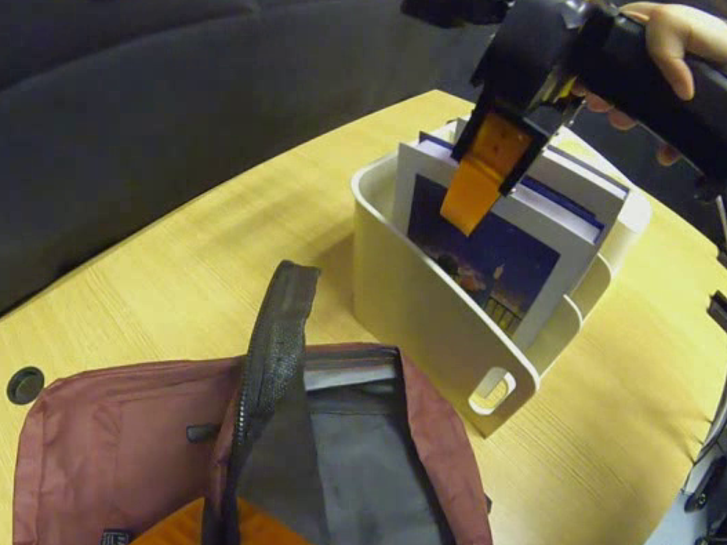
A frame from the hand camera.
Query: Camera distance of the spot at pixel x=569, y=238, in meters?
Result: 0.273 meters
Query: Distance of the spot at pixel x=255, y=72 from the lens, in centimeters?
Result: 49.6 centimeters
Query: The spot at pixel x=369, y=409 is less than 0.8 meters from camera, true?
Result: Yes
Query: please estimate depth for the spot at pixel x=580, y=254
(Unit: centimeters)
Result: 27.4 centimeters
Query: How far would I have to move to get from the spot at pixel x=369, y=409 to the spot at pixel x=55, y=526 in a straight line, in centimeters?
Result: 26.8 centimeters
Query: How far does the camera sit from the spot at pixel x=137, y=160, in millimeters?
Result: 451 millimeters
